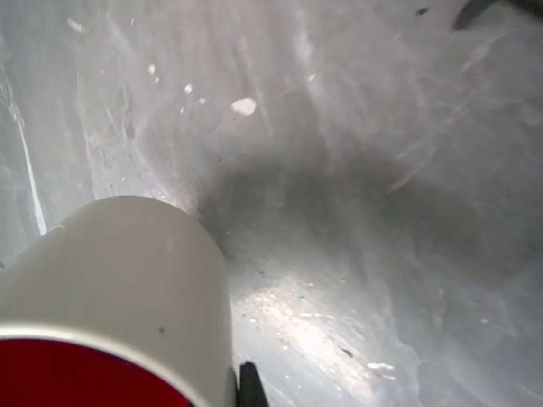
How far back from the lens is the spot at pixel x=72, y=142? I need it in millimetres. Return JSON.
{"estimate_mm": 197}

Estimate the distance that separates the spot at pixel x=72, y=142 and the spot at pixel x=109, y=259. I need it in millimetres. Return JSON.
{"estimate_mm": 161}

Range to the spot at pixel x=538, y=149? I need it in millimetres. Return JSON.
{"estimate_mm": 158}

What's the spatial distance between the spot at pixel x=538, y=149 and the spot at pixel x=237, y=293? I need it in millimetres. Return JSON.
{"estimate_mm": 155}

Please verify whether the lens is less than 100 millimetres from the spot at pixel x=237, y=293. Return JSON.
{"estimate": false}

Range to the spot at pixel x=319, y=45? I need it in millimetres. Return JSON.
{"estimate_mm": 168}

